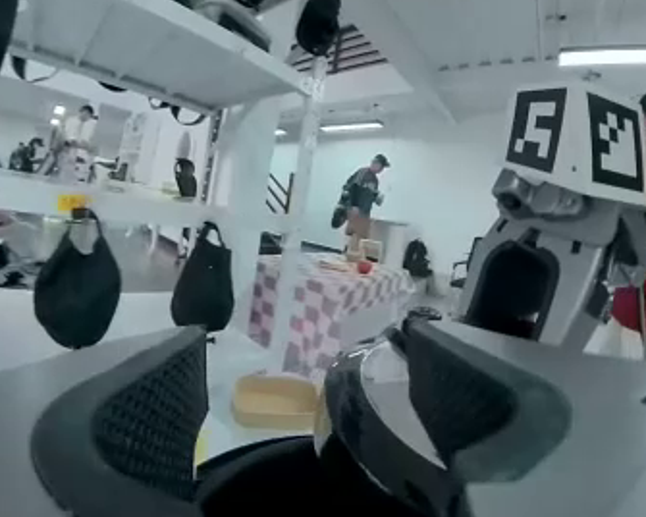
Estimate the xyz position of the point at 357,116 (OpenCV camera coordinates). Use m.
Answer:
(0.610, -2.352, 4.461)

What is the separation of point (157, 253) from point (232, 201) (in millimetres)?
2733

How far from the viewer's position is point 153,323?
0.89m

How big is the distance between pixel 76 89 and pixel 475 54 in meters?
5.77

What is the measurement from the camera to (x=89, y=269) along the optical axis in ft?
1.37

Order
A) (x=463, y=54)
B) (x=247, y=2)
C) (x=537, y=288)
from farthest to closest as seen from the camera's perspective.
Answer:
(x=463, y=54) > (x=247, y=2) > (x=537, y=288)

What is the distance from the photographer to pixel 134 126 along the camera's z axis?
3948mm

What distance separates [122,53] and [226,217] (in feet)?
2.02

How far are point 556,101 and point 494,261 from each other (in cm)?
12.7

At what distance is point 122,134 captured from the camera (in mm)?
3994

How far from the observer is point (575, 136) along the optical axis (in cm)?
12.1

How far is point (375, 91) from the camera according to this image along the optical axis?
3.54 m

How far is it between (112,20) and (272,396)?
3.017 ft

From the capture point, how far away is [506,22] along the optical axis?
180.0 cm

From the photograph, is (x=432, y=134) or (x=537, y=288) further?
(x=432, y=134)

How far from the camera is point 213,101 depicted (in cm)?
101.5

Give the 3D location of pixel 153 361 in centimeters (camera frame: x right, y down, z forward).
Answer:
(-4.2, 2.8, 6.9)

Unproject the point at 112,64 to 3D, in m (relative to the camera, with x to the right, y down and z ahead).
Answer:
(-0.712, -0.608, 0.688)

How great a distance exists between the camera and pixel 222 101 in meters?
0.99

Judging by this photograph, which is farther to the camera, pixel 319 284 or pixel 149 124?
pixel 149 124

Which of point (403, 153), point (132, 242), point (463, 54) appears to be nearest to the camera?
point (463, 54)

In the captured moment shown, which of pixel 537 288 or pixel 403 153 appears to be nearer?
pixel 537 288

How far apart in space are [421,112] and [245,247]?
4016 mm
